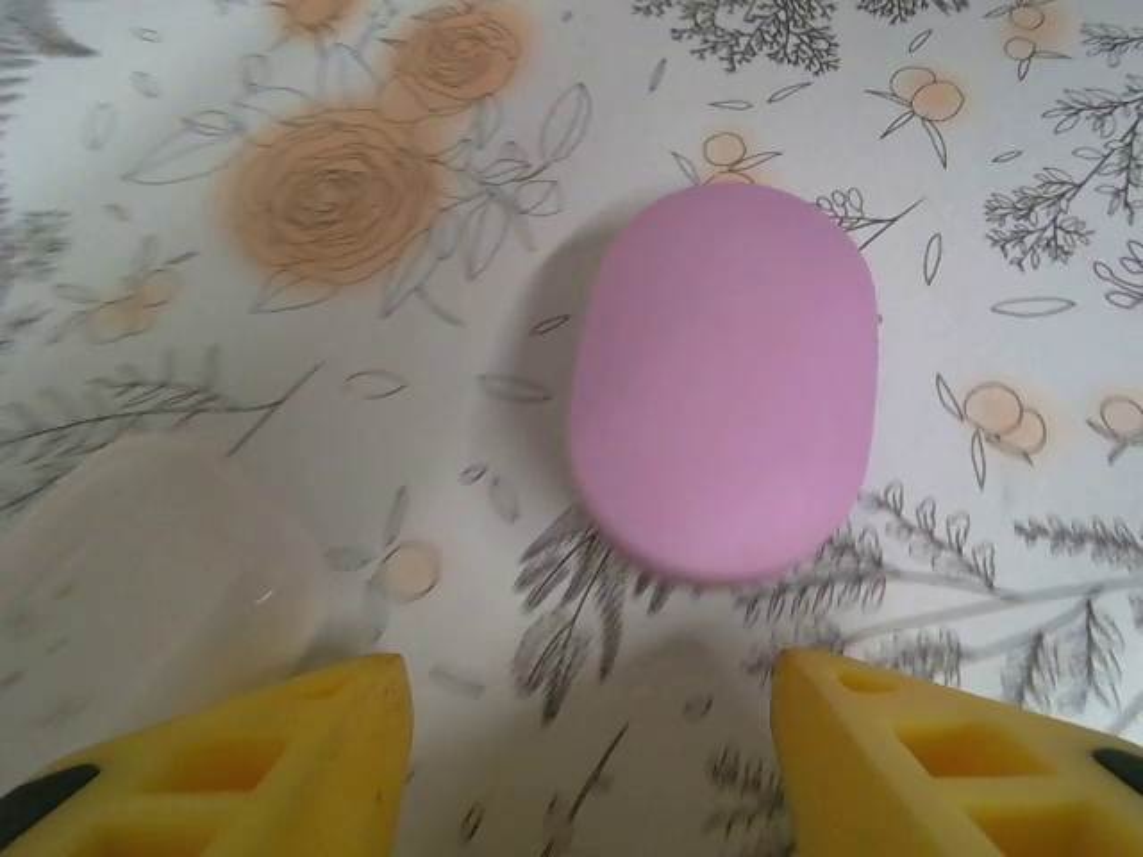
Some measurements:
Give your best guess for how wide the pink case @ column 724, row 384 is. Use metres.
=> Approx. 0.042 m.
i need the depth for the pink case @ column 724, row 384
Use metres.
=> Approx. 0.092 m.
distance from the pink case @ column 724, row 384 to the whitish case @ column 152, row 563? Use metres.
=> Approx. 0.080 m.
